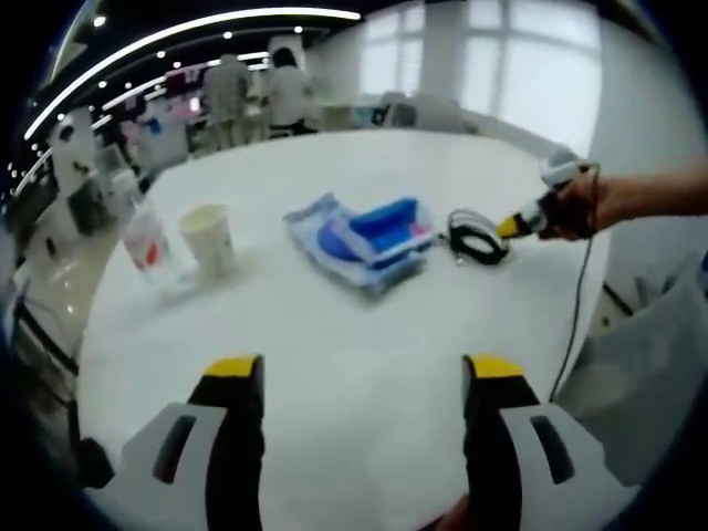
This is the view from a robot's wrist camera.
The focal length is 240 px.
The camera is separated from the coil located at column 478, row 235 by 37.9 cm.
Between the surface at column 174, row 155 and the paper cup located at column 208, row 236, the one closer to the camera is the paper cup located at column 208, row 236.
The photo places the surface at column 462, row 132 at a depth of 148.4 cm.
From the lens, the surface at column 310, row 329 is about 23.3 cm away.
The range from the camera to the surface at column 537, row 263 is 33.6 cm.
